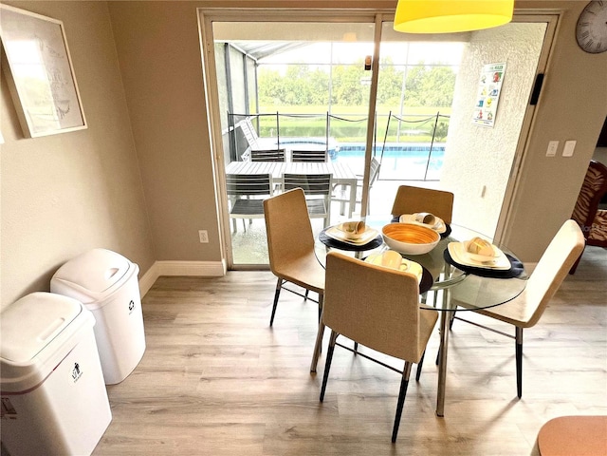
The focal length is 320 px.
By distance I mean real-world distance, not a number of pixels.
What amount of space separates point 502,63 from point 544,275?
211 centimetres

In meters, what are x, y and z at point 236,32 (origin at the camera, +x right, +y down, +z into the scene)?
(-0.47, -1.38, 2.27)

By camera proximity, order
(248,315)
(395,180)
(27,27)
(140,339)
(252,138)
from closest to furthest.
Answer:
(27,27) < (140,339) < (248,315) < (252,138) < (395,180)

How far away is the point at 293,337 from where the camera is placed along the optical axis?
213 centimetres

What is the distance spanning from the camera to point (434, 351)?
2008mm

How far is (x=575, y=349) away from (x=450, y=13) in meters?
2.17

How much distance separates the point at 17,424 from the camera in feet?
3.94

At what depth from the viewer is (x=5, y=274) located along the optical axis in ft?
4.49

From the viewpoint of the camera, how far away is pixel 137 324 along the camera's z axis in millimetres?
1845

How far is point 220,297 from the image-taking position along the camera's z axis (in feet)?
8.32

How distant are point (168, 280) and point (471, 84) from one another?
139 inches

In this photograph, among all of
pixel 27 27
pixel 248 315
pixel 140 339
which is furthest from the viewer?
pixel 248 315

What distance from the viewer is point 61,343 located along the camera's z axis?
1.21 m

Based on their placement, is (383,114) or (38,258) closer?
(38,258)

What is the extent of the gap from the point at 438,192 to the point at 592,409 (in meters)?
1.43

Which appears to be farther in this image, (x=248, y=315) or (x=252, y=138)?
(x=252, y=138)

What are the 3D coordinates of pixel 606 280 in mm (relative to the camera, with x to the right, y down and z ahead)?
(2633, 457, 2781)

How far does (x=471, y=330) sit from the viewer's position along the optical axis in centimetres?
221

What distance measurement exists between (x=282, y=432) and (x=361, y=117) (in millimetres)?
2148

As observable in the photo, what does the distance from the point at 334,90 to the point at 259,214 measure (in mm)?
1186

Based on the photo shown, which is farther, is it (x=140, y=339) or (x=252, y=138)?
(x=252, y=138)

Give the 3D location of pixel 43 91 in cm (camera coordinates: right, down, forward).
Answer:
(-124, -65, 152)

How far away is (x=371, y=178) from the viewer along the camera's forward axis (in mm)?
2723
